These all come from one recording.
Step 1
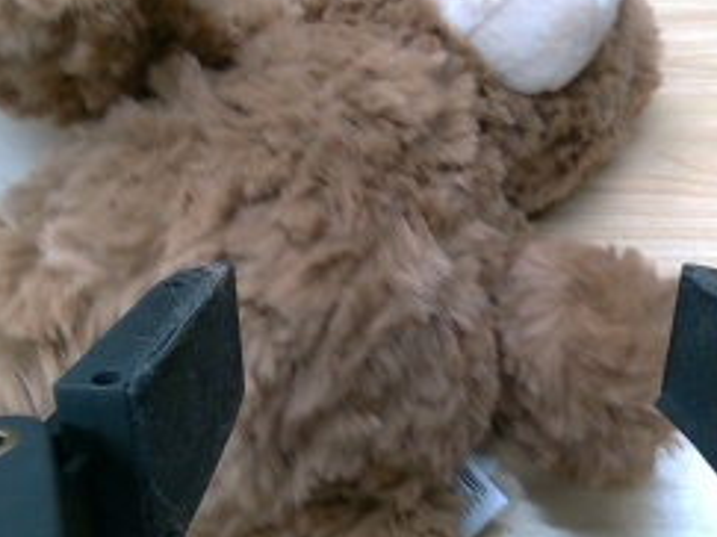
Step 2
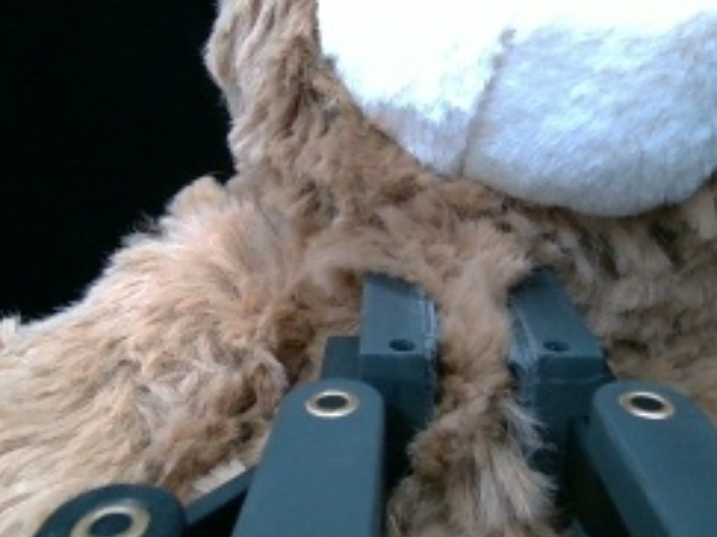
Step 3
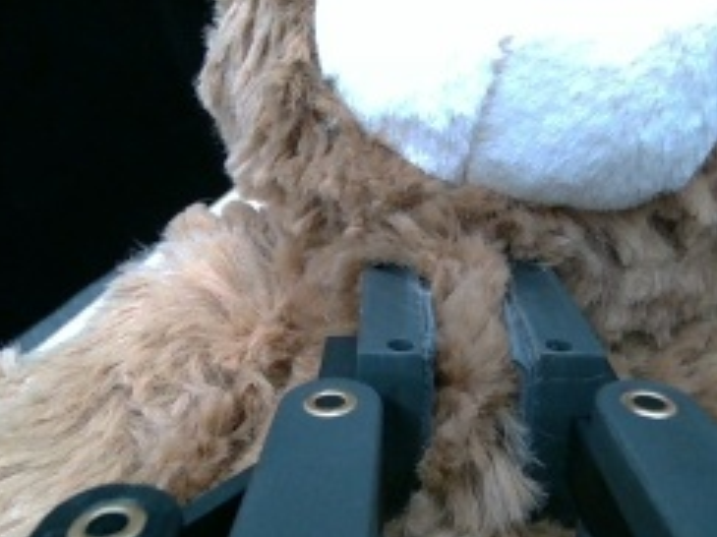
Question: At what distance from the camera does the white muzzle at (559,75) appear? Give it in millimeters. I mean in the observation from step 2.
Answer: 81 millimeters

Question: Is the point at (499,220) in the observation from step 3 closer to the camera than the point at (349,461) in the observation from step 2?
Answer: No

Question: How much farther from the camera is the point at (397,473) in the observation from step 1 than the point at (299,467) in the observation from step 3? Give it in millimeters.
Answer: 81 millimeters

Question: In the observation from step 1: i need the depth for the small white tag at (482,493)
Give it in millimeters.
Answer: 175 millimeters

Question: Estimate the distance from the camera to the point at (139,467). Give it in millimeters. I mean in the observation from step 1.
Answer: 67 millimeters

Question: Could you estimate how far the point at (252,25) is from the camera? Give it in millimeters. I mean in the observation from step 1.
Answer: 164 millimeters

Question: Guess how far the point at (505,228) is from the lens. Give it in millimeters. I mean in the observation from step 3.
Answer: 95 millimeters

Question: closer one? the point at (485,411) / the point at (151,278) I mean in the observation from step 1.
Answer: The point at (151,278)

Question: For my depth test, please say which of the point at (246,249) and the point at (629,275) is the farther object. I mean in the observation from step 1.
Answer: The point at (629,275)

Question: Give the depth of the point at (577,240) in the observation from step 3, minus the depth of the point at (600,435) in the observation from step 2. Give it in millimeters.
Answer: 28 millimeters

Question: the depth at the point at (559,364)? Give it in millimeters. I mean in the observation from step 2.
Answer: 74 millimeters

